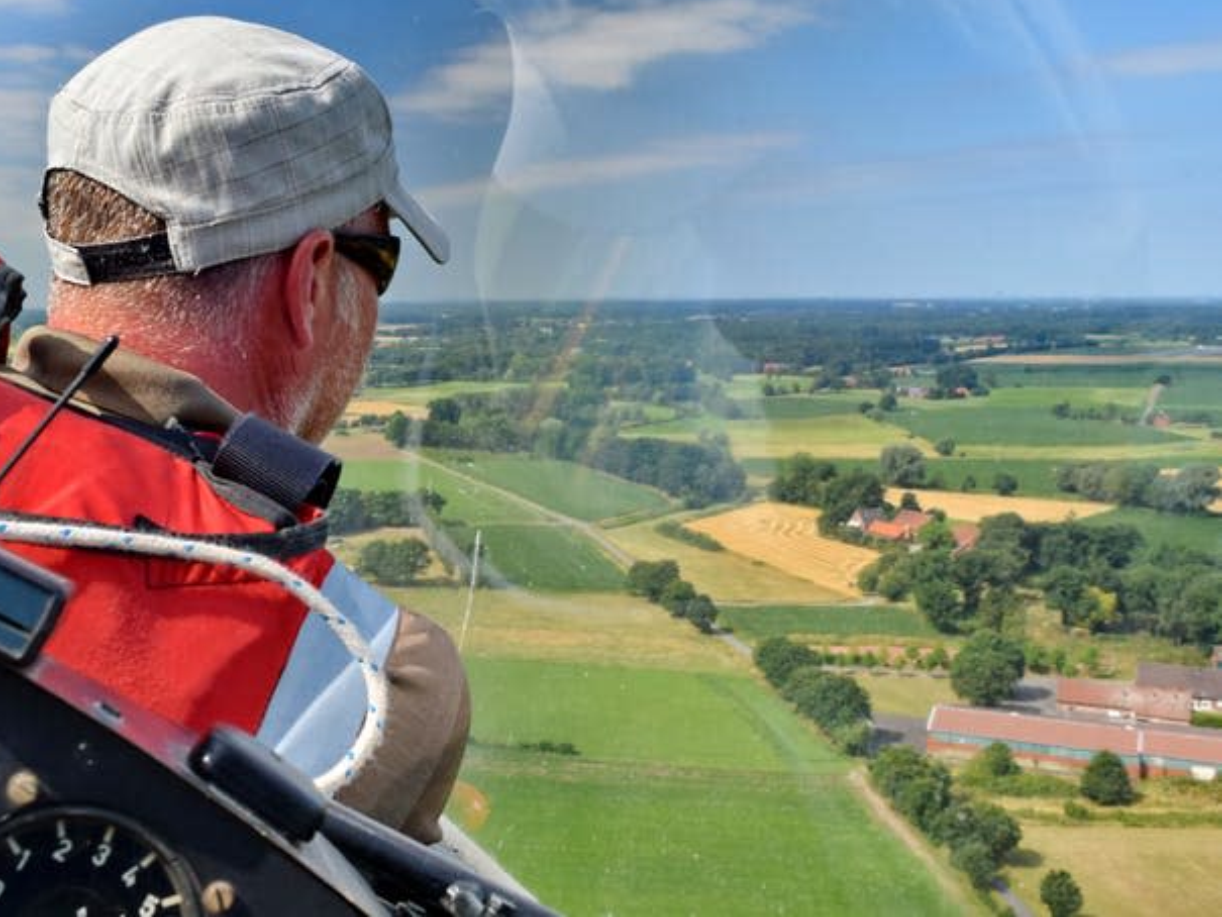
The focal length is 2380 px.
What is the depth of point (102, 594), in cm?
149.8
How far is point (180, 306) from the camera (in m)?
1.746
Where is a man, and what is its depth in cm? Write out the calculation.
Pixel: (243, 291)
Opposite edges: (158, 25), (425, 837)
Apparent size = sqrt((425 - 158)^2 + (837 - 25)^2) = 855 px
Physical size: about 62.7 cm
Distance = focal length * physical size / apparent size = 2380 * 62.7 / 855 = 174.5 cm
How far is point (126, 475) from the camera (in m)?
1.537
